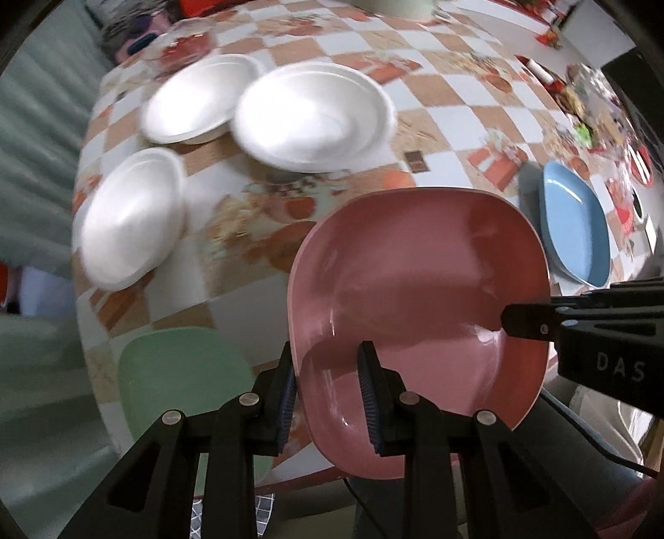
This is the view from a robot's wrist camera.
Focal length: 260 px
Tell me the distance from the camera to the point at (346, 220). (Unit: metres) 0.123
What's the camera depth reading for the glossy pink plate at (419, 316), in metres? 0.152
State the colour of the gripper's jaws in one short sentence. The gripper's jaws are black.
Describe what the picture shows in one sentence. A black gripper holds a pink plate over a table with a checked tablecloth, where white bowls, a green plate and a blue plate are set out.
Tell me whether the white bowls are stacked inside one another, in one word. No
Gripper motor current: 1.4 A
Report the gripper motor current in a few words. 1.4 A
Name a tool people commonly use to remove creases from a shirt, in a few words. A clothes iron
